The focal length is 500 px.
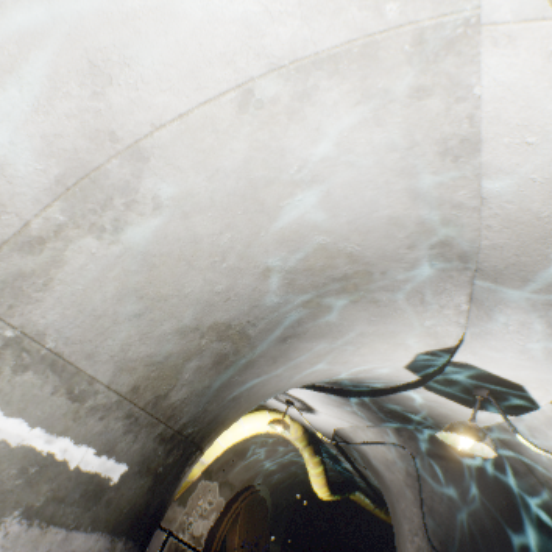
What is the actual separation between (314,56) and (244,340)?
2137 mm

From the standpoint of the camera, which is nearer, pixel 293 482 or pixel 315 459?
pixel 315 459

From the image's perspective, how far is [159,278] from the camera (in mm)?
2832

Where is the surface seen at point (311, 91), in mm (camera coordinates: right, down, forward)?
(134, -795, 2249)

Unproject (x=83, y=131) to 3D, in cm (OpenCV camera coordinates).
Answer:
(-83, -61, 207)

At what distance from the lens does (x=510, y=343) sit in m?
3.68

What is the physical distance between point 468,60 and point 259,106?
84 cm

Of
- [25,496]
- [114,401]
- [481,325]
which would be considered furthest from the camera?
[481,325]

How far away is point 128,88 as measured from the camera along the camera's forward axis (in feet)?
6.68

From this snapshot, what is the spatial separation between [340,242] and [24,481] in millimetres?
2338

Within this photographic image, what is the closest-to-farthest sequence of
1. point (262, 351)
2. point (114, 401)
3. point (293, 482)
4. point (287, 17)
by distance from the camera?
point (287, 17) → point (114, 401) → point (262, 351) → point (293, 482)

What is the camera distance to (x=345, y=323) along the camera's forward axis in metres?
3.99

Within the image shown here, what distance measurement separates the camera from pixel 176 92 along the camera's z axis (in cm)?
212

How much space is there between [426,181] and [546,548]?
498 centimetres

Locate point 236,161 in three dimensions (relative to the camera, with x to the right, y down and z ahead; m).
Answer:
(-0.21, -0.56, 2.48)

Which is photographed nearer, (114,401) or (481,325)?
(114,401)

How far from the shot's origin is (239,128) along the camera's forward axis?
7.67 ft

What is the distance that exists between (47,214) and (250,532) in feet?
42.0

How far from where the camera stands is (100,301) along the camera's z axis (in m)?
2.67

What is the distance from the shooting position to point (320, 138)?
246 cm

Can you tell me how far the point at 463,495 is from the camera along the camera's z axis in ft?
22.1

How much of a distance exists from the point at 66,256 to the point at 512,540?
6.18 meters

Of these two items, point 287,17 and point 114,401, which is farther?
point 114,401
